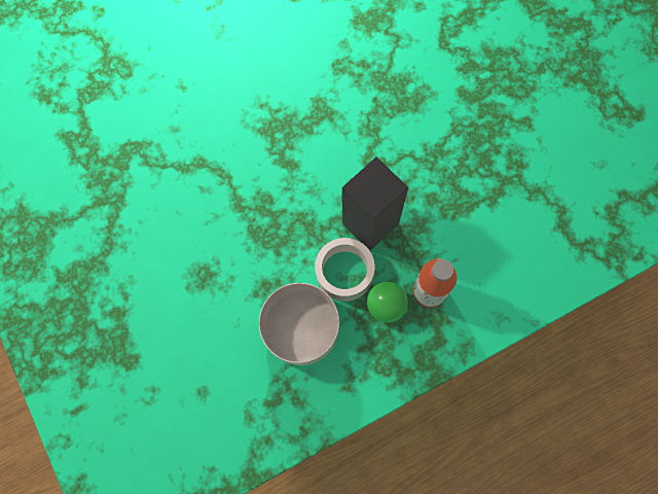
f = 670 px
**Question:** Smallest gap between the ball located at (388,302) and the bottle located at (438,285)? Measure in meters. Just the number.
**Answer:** 0.016

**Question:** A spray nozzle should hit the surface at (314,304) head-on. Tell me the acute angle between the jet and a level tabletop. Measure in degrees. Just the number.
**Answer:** 90

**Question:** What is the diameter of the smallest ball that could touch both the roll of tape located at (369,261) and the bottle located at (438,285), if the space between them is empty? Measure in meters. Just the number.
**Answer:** 0.070

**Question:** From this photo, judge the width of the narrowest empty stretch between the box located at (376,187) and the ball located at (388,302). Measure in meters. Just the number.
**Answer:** 0.065

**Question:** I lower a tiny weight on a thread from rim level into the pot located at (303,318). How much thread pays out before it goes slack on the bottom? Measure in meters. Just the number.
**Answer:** 0.060

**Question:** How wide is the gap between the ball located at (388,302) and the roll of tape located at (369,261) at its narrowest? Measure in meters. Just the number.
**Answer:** 0.008

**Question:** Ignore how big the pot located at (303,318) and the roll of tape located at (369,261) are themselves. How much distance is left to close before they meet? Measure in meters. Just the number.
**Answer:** 0.007

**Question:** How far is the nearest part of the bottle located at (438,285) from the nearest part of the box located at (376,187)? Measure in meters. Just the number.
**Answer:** 0.092

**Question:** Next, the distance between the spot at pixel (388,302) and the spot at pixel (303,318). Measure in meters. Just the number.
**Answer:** 0.151

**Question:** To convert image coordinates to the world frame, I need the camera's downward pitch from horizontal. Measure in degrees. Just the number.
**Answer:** 75

